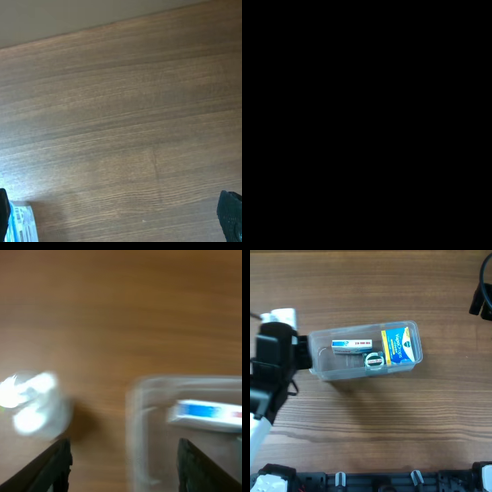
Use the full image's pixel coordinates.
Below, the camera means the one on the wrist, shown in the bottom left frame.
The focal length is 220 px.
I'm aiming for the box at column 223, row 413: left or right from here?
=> Right
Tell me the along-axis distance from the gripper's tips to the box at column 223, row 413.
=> 0.147m
